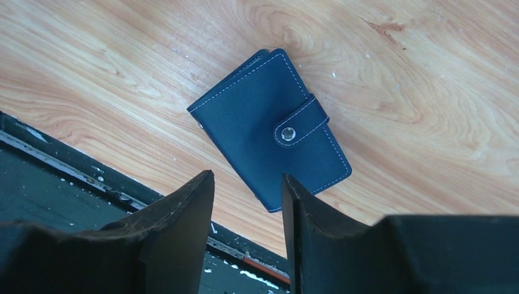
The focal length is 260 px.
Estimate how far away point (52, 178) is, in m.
0.236
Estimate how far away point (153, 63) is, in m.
0.193
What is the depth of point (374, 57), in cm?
18.0
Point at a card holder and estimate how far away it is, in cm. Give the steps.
Pixel: (262, 117)
Edge pixels: (230, 73), (322, 190)
Span in the image = sqrt((322 - 230)**2 + (190 - 73)**2) = 149 px
Actual span ~ 10.7 cm
Depth = focal length * actual span / span in the image = 260 * 10.7 / 149 = 18.7 cm
